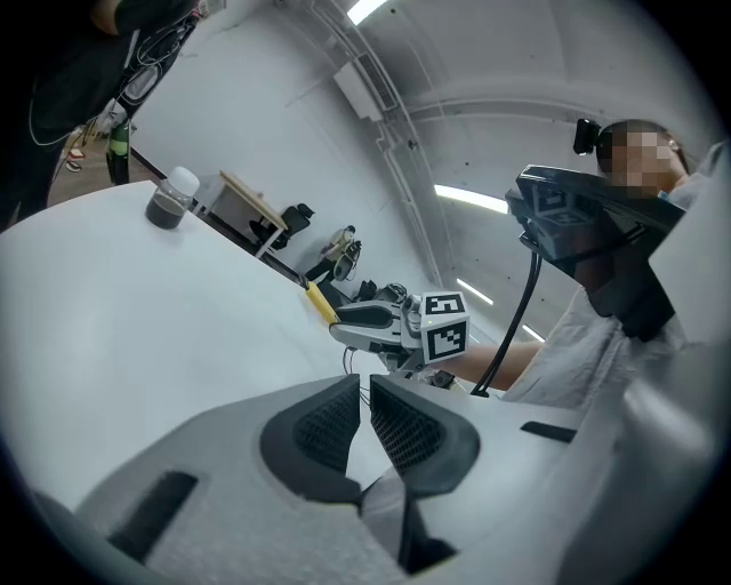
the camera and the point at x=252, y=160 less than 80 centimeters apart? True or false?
false
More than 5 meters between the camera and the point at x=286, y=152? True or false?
false
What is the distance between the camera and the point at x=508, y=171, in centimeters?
184.3 centimeters
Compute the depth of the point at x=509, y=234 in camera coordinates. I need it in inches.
110.9 inches
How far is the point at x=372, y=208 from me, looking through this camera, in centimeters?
345.6 centimeters
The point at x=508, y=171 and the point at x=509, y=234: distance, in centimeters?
140.4 centimeters
